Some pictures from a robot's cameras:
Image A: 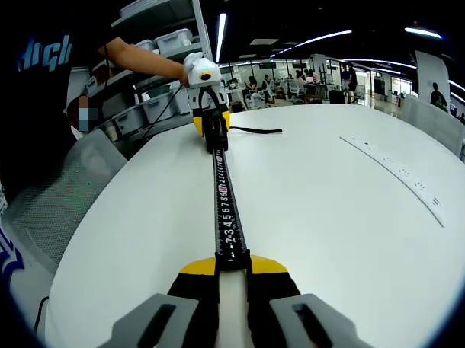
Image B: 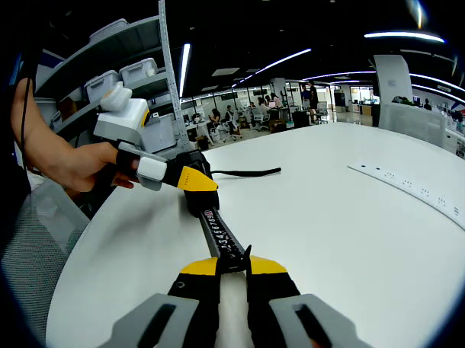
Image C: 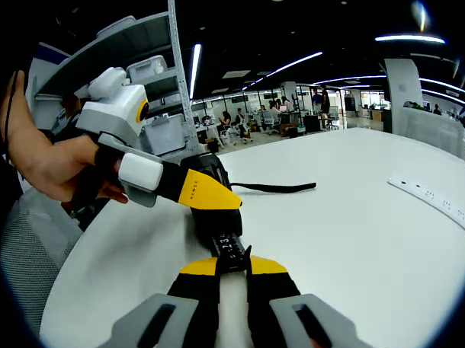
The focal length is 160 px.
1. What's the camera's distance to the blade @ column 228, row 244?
0.13 m.
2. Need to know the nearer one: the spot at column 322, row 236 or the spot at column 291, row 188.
The spot at column 322, row 236.
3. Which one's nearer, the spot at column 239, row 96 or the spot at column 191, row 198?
The spot at column 191, row 198.
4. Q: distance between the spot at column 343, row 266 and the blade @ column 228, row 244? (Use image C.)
0.10 m.
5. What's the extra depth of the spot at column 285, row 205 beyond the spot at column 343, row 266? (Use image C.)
0.11 m.
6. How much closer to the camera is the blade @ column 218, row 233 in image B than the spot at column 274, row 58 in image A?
4.65 m.
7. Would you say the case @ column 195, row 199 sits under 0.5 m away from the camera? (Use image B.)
Yes.
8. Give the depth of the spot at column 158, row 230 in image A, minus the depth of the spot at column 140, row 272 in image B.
0.03 m.
